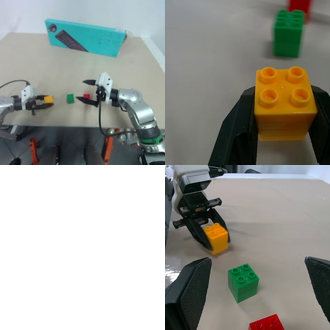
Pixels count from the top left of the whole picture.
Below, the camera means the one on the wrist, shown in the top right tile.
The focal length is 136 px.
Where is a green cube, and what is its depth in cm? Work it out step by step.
Location: (288, 32)
Edges: (285, 56), (290, 11)
Apparent size = √((290 - 285)² + (56 - 11)²) = 45 px
Actual size ≈ 4.8 cm
Distance from the camera = focal length × actual size / apparent size = 136 × 4.8 / 45 = 14.5 cm
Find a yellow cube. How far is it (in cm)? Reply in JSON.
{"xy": [285, 103], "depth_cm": 7.0}
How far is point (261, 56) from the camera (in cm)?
16.3
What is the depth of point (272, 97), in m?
0.074
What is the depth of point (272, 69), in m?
0.082
